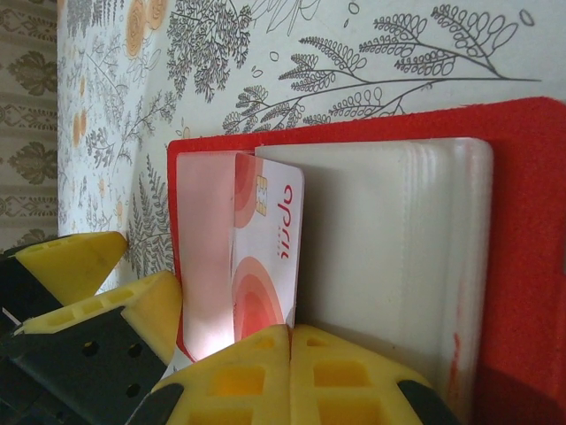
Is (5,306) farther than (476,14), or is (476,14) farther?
(5,306)

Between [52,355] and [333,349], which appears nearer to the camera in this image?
[333,349]

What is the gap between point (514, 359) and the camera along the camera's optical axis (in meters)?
0.063

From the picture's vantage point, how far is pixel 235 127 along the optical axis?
5.47 inches

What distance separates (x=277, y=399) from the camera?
0.059 metres

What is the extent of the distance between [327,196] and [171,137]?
0.130 meters

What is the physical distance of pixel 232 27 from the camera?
14.0cm

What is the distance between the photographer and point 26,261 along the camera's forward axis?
212 millimetres

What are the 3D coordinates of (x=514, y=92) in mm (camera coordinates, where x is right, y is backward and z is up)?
(44, -65, 23)

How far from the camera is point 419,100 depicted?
0.261 ft

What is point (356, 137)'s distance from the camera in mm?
87

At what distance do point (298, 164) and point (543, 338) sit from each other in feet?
0.214

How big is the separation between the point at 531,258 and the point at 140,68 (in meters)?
0.239

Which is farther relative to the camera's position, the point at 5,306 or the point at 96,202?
the point at 96,202

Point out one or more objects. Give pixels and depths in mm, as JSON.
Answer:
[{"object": "whitish credit card", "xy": [264, 258], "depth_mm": 104}, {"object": "card holder", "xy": [380, 239], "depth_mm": 77}]

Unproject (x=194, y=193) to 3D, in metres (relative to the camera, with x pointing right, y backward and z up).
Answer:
(-0.041, -0.156, 0.008)

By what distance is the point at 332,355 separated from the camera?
0.239 feet

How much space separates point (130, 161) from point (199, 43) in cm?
11.6
